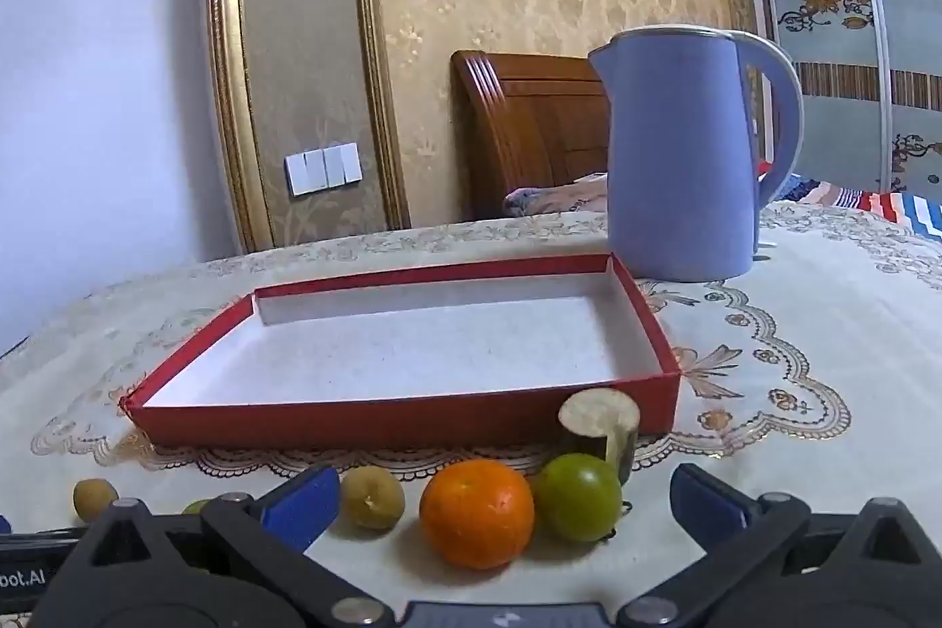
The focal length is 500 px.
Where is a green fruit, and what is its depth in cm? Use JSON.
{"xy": [577, 490], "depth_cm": 17.7}
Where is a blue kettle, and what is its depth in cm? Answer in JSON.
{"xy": [688, 196], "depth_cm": 40.8}
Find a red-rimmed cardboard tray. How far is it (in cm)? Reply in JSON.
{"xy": [476, 354], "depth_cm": 33.5}
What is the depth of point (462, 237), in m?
0.646
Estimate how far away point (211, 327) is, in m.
0.355
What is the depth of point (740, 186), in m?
0.409
